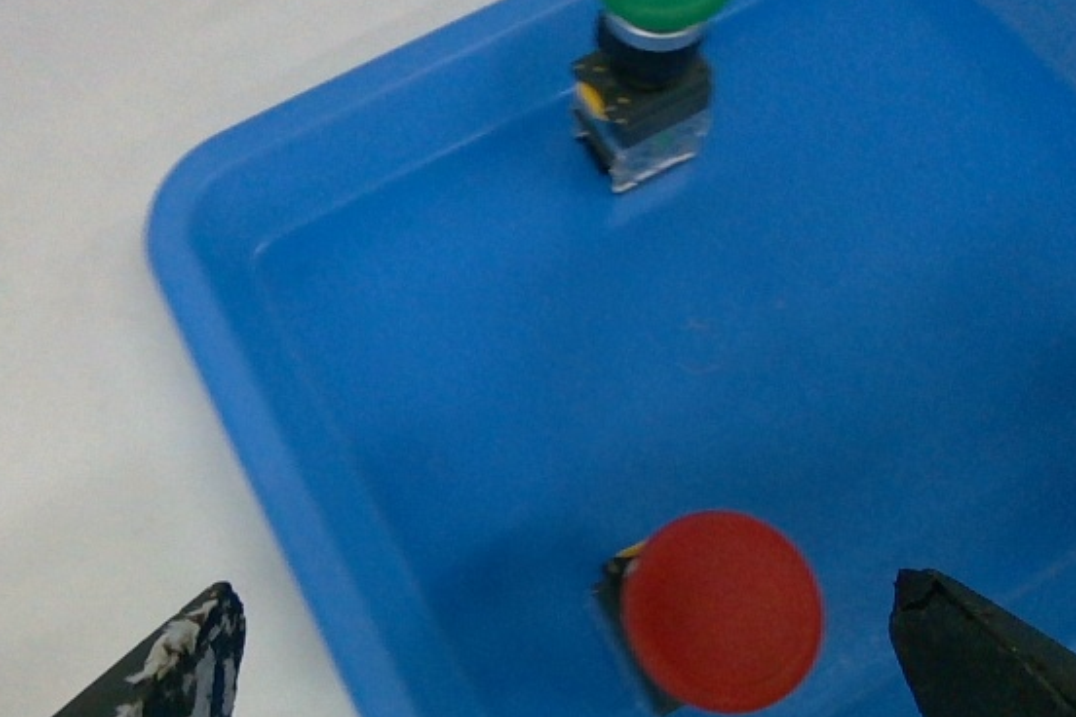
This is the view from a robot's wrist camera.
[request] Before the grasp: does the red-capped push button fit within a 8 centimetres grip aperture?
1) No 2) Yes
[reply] 2
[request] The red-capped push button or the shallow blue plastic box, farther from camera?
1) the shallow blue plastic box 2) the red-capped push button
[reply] 1
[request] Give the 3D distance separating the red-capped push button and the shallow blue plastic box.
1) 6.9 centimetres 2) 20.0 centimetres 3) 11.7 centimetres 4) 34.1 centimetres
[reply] 3
